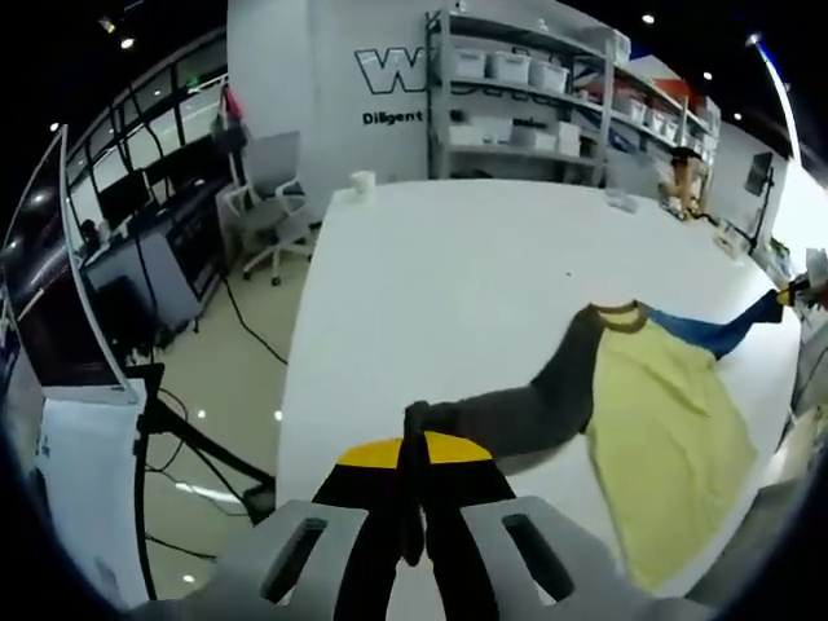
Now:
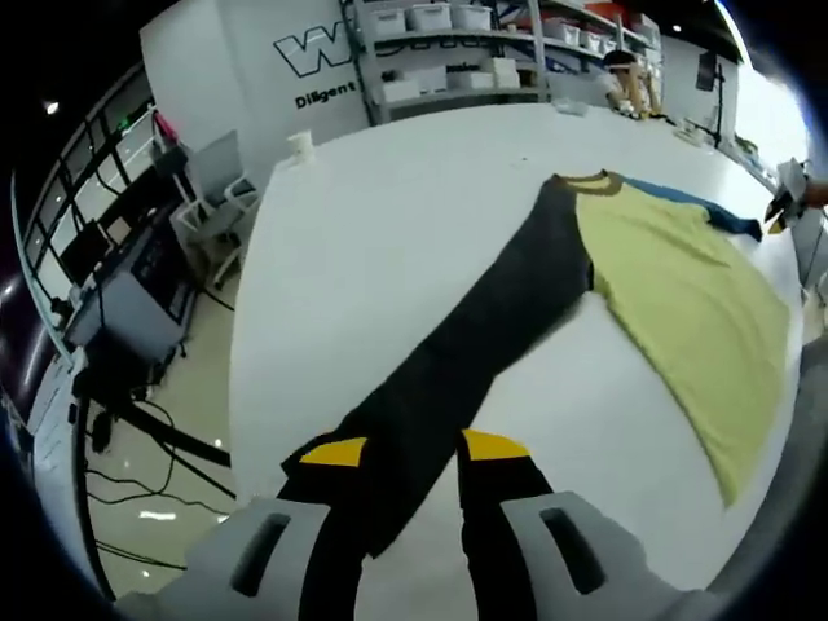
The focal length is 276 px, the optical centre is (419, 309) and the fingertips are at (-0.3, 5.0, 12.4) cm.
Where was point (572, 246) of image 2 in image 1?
[583, 390]
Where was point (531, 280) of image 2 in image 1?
[535, 413]
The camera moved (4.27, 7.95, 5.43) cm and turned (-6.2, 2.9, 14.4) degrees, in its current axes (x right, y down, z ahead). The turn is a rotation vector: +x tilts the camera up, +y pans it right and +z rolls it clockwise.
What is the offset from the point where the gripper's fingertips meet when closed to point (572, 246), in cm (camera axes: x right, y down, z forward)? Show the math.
Same point in image 1: (583, 390)
Lens distortion: too large to triangulate
Depth ≈ 24.0 cm
Right of the camera ≈ 15.3 cm
Down from the camera ≈ -6.3 cm
Offset = (right, down, depth) − fingertips = (15.3, -6.3, 24.0) − (-0.3, 5.0, 12.4) = (15.6, -11.3, 11.6) cm
Between the fingers? no
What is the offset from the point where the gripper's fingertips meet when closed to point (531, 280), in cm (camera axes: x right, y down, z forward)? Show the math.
Same point in image 1: (535, 413)
Lens distortion: too large to triangulate
Depth ≈ 21.9 cm
Right of the camera ≈ 9.5 cm
Down from the camera ≈ -2.5 cm
Offset = (right, down, depth) − fingertips = (9.5, -2.5, 21.9) − (-0.3, 5.0, 12.4) = (9.8, -7.5, 9.5) cm
Between the fingers? no
